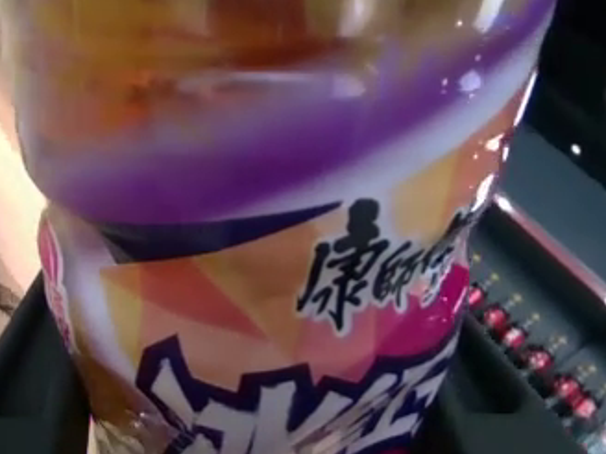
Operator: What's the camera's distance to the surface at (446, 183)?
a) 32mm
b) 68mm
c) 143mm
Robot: b) 68mm
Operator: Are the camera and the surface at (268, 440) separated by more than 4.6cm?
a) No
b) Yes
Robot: b) Yes
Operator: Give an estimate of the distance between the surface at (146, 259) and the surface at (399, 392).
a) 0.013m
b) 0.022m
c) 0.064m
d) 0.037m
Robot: d) 0.037m
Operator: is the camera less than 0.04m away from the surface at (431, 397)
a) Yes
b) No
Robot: b) No
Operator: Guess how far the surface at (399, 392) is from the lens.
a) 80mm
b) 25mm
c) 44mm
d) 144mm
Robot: a) 80mm
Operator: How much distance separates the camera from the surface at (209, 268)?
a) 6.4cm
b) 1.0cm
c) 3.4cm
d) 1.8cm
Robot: a) 6.4cm
